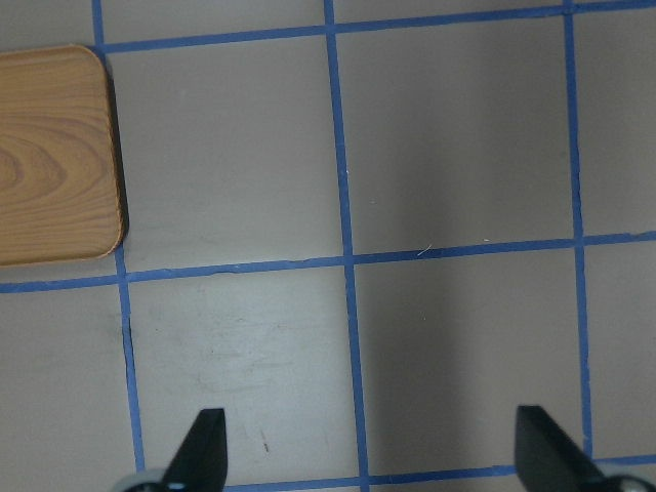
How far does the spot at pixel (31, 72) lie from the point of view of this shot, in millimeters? Maybe 493 millimeters.
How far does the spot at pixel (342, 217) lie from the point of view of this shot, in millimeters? Maybe 499 millimeters.
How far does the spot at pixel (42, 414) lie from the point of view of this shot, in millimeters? Maybe 514 millimeters.
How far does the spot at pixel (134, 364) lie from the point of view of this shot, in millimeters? Maybe 510 millimeters.
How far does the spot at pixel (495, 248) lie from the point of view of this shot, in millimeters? Maybe 498 millimeters.
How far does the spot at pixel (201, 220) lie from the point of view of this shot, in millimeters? Maybe 502 millimeters.
